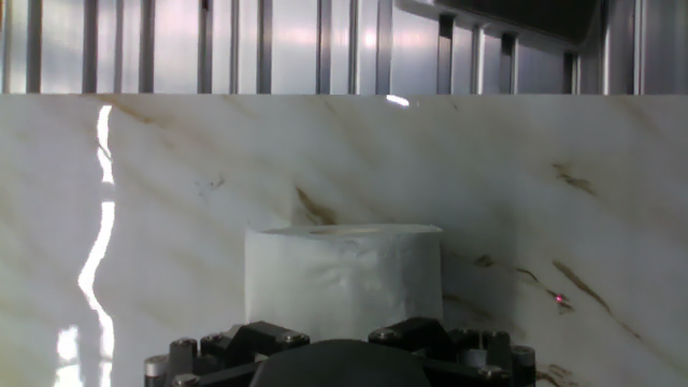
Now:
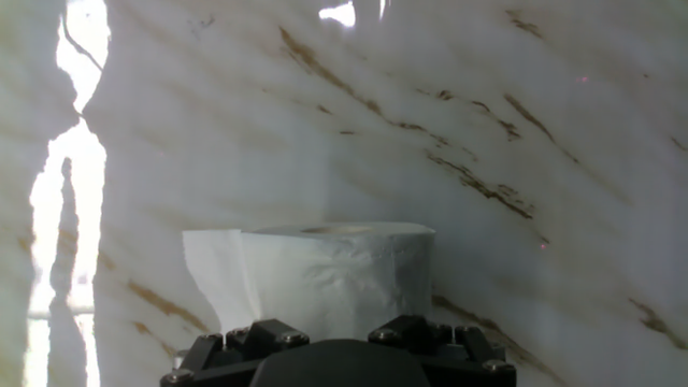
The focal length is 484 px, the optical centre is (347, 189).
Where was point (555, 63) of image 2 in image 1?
[611, 225]
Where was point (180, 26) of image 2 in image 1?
[186, 187]
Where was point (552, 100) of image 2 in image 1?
[609, 267]
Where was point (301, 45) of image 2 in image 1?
[321, 206]
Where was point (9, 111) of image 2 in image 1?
[2, 282]
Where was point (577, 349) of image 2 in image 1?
out of view
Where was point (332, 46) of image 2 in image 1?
[355, 207]
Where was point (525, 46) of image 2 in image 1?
[576, 205]
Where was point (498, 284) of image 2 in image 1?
out of view
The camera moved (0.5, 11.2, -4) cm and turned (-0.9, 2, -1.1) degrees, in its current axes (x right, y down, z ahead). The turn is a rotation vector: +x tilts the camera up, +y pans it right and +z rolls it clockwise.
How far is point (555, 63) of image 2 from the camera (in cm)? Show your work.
Match in image 1: (611, 225)
Lens distortion: small
Corrected for the turn = (611, 225) rotated by (0.9, -2, 1.1) degrees = (589, 222)
Shift in y = 222 − 63 = 159 px
Pixels from centre = 222 − 189 = 33 px
Depth = (focal length × move down − pixels from centre × move ahead) / shift = (484 × 11.2 − 33 × (-4)) / 159 = (5420.8 − (-132)) / 159 = 5552.8 / 159 = 34.9 cm
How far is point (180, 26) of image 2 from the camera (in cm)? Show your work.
Match in image 1: (186, 187)
Lens distortion: small
Corrected for the turn = (186, 187) rotated by (0.9, -2, 1.1) degrees = (167, 176)
Shift in y = 176 − 26 = 150 px
Pixels from centre = 176 − 189 = -13 px
Depth = (focal length × move down − pixels from centre × move ahead) / shift = (484 × 11.2 − (-13) × (-4)) / 150 = (5420.8 − 52) / 150 = 5368.8 / 150 = 35.8 cm
